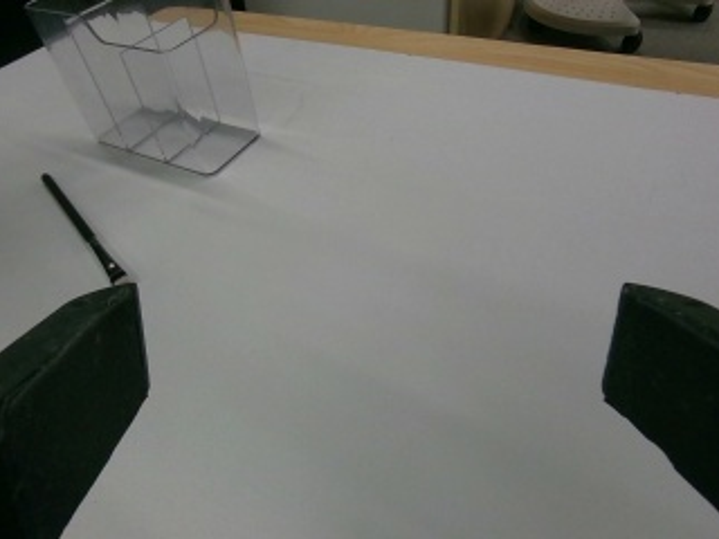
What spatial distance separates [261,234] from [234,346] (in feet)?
0.253

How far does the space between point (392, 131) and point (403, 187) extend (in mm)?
65

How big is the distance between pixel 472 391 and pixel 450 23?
143.9 centimetres

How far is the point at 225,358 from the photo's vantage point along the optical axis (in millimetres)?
223

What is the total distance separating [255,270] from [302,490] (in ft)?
0.393

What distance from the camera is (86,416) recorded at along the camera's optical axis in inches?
2.70

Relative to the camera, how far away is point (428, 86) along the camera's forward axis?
1.254 ft

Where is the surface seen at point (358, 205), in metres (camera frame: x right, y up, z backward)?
(-0.001, 0.038, -0.291)

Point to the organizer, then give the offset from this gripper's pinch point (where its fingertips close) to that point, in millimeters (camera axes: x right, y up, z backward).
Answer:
(149, 79), offset (-126, 119, -168)

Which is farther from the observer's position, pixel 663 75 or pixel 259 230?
pixel 663 75

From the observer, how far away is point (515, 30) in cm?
180.7

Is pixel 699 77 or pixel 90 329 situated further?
pixel 699 77

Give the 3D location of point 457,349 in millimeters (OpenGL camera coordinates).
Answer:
(43, -35, -218)

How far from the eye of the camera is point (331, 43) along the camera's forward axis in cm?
45.4

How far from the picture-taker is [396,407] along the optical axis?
20.1 centimetres

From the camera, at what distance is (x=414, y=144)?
330 millimetres

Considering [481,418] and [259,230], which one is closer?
[481,418]

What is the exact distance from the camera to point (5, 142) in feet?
1.260
